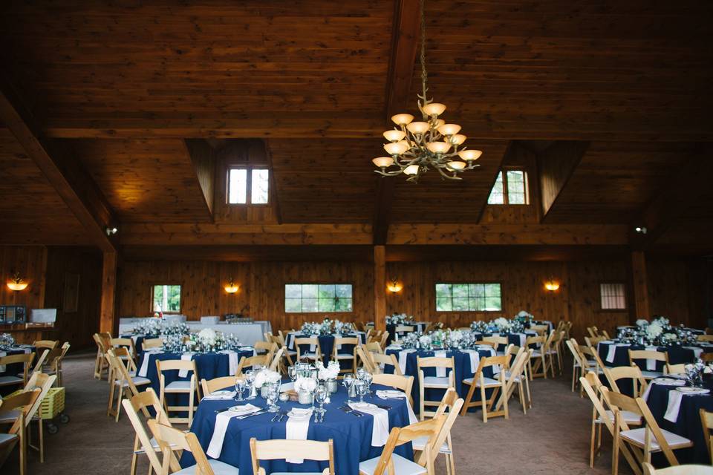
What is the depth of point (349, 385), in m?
4.129
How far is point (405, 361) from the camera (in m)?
6.992
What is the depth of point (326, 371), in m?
4.141
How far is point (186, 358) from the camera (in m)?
6.602
